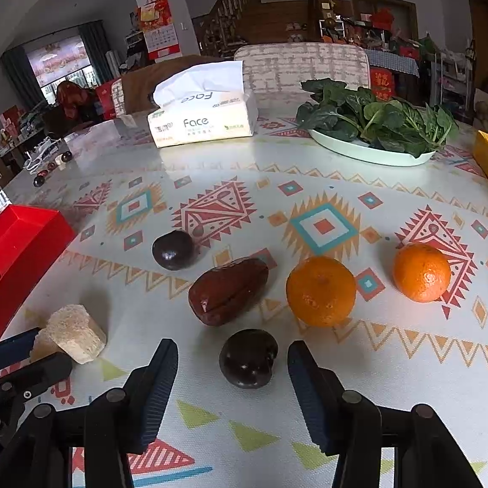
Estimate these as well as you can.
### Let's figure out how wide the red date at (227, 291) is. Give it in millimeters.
26

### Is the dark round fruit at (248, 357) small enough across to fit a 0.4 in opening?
no

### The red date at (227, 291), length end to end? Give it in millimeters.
47

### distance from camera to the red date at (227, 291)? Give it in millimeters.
126

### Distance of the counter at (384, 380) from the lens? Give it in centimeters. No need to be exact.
11

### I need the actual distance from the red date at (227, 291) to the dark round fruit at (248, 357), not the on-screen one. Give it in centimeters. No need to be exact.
3

